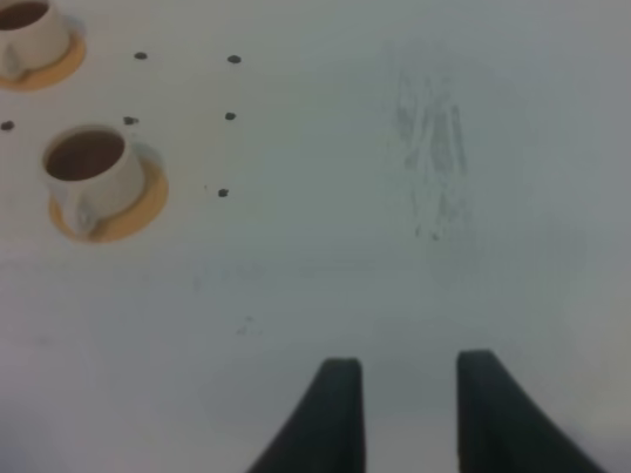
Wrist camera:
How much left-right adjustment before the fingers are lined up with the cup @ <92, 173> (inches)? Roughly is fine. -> Best guess: 7 in left.
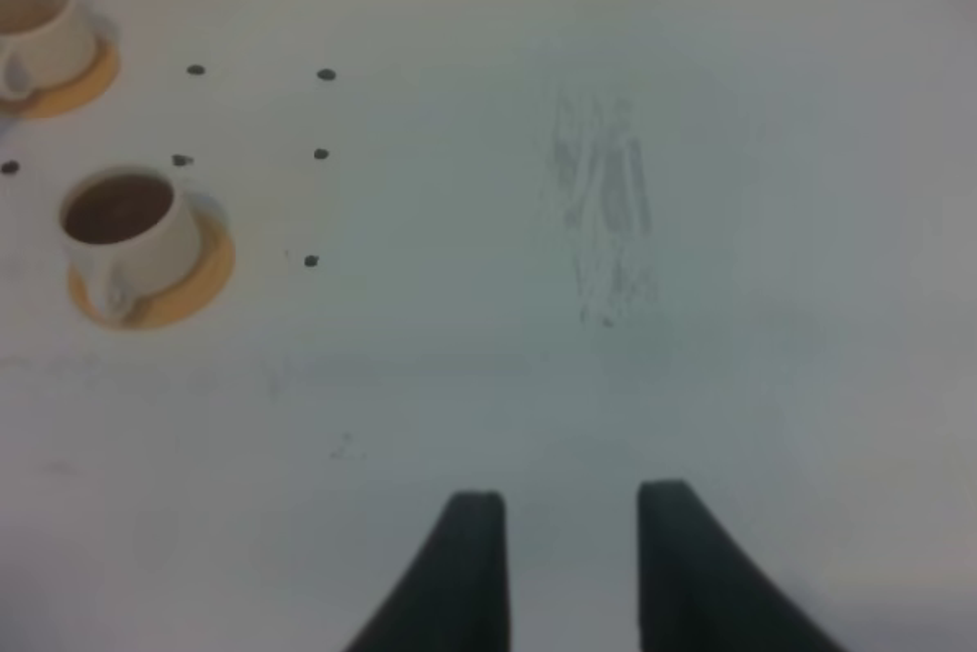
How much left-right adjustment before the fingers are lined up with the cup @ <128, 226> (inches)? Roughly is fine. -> Best guess: 7 in left.
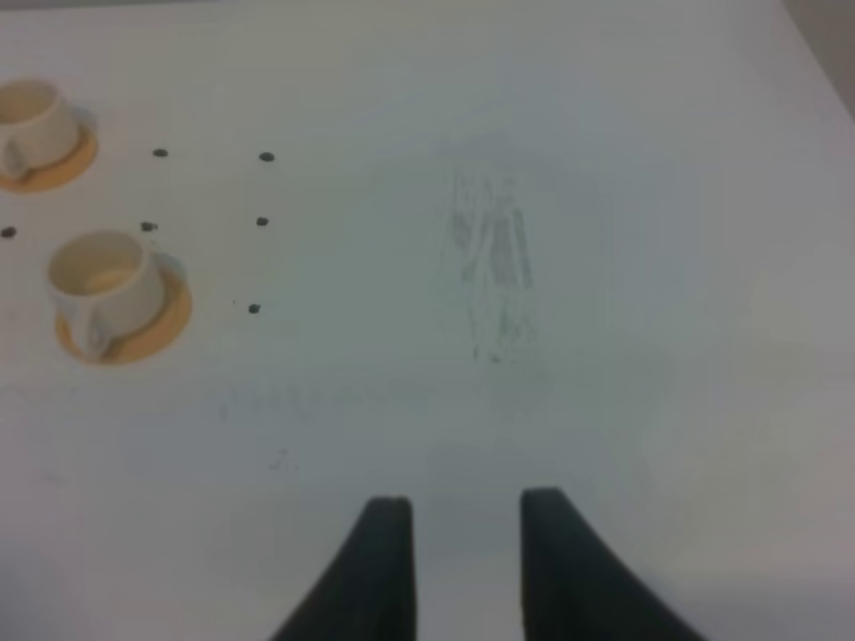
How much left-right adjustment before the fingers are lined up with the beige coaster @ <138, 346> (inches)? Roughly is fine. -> Best guess: 6 in left.
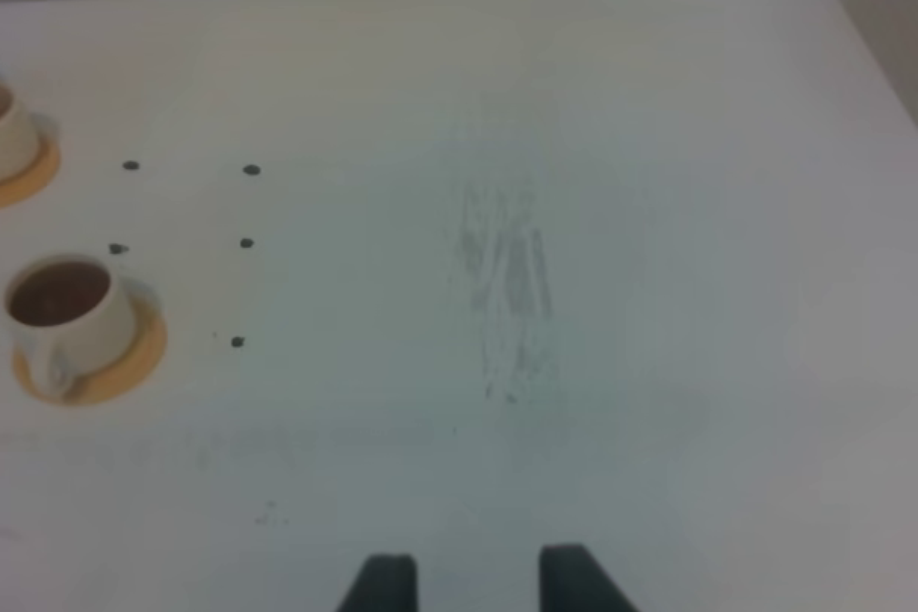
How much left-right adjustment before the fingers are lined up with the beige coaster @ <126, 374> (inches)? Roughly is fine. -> Best guess: 6 in left.
